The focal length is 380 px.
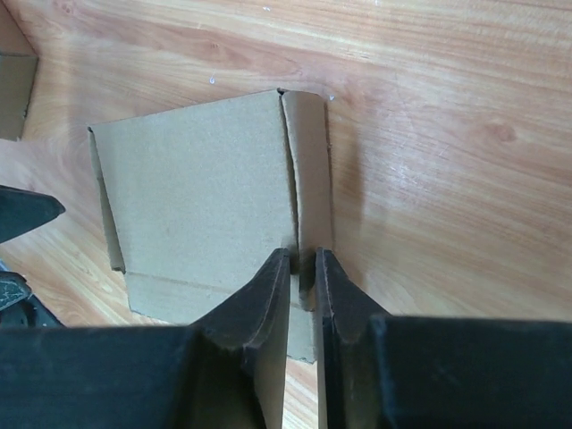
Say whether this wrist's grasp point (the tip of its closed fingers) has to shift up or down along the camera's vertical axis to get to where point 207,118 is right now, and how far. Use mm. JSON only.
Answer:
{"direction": "up", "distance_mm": 56}

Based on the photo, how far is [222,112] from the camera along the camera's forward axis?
15.0 centimetres

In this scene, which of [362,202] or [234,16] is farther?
[234,16]

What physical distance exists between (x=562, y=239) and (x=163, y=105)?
197mm

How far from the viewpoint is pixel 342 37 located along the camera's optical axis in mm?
145

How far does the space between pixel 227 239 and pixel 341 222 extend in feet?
0.16

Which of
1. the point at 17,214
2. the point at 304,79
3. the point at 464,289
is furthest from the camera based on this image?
the point at 17,214

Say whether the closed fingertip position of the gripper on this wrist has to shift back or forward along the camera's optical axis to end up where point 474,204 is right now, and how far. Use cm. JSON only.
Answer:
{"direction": "back", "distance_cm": 2.2}

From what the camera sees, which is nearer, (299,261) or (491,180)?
(491,180)

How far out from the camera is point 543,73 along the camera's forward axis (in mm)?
109

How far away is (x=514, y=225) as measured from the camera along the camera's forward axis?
12.1 cm

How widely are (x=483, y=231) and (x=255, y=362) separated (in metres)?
0.10

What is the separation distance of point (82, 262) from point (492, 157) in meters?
0.31

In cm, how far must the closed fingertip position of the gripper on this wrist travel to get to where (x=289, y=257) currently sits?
1.2

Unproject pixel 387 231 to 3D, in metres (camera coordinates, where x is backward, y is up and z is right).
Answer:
(-0.149, -0.007, 0.040)

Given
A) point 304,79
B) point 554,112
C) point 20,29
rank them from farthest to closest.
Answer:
point 20,29 → point 304,79 → point 554,112

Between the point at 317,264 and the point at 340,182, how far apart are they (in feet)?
0.15

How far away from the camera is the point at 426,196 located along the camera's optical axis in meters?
0.14

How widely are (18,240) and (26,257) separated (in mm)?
20

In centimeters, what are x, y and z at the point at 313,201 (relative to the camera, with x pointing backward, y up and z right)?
(-14.7, 0.5, 1.1)

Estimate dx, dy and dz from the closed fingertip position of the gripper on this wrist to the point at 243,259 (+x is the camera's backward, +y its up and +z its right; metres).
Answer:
(-0.012, -0.002, -0.018)

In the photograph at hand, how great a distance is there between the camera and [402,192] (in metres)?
0.14

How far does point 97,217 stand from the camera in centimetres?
28.5

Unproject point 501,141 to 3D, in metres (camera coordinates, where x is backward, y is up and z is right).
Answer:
(-0.119, 0.023, 0.069)

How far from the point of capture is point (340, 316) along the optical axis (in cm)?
8.0

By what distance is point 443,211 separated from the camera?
0.440 feet
